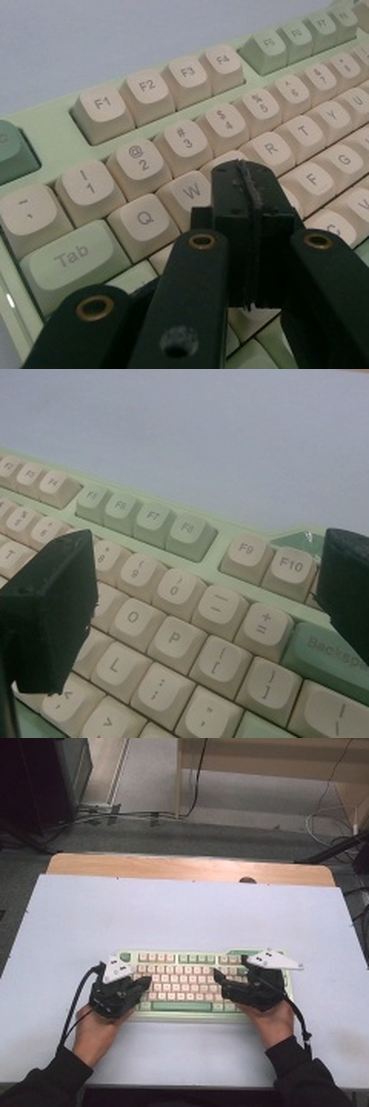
Q: What depth would a depth sensor at the camera report for the keyboard at <56, 132>?
A: 12.4 centimeters
Q: In this picture, how far from the camera is pixel <232, 106>?
A: 13.2 centimeters
Q: Pixel <177, 206> is less than 7.9 centimeters from camera, true?
A: no
Q: Where along the depth axis is pixel <100, 185>, counting from the camera?
A: 10.7 centimeters
Q: Say whether pixel <29, 212> sits closer to the lens than pixel <279, 80> does.
A: yes
Q: For this image, determine the depth of pixel <151, 115>.
A: 13.0 centimeters
Q: I'd like the distance from the camera to pixel <186, 80>.
A: 13.4 centimeters
Q: Quick check: how far is pixel <177, 206> from the keyboard at <56, 132>?
A: 5.3 centimeters
